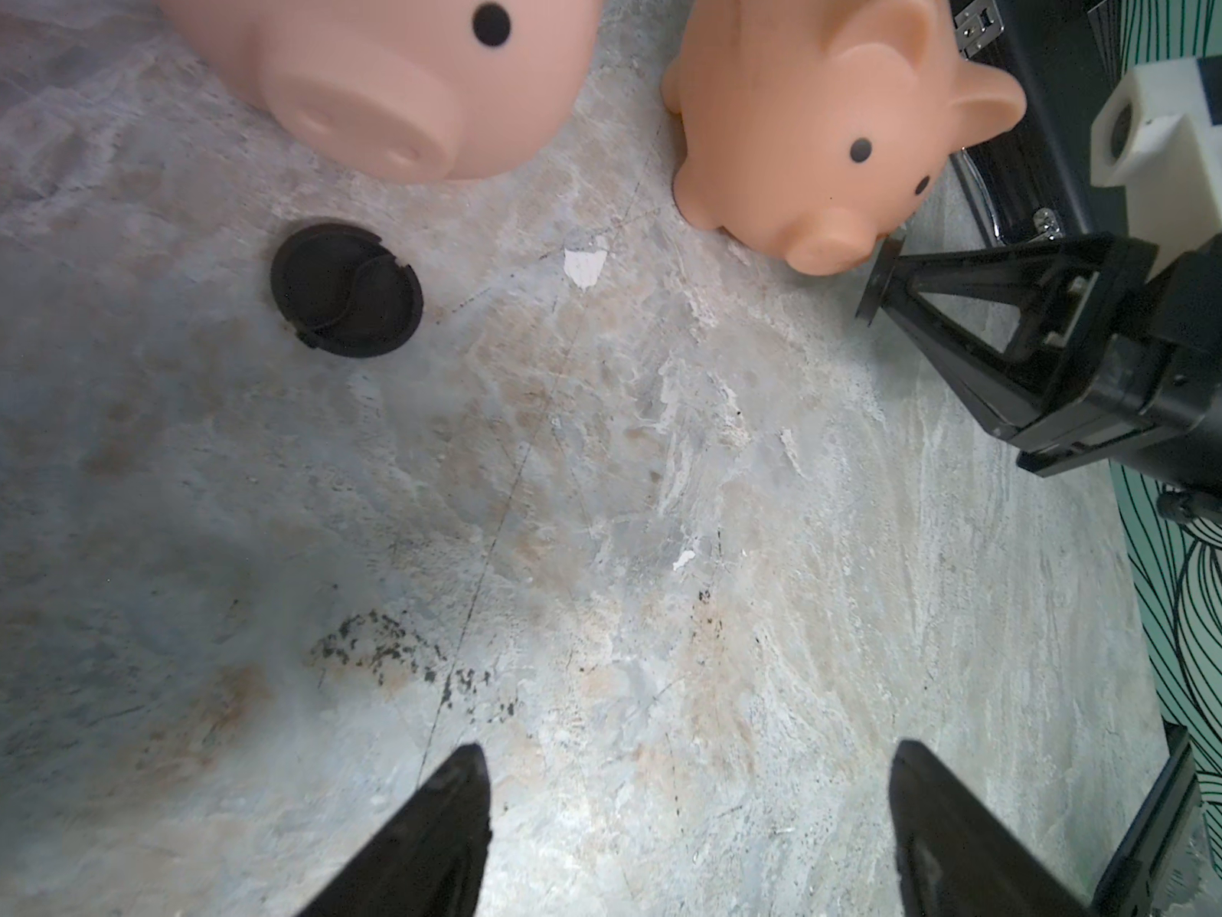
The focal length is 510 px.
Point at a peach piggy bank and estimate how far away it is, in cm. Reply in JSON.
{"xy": [829, 98], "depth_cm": 16.1}
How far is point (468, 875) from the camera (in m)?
0.08
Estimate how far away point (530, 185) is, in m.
0.19
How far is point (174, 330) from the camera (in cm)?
12.9
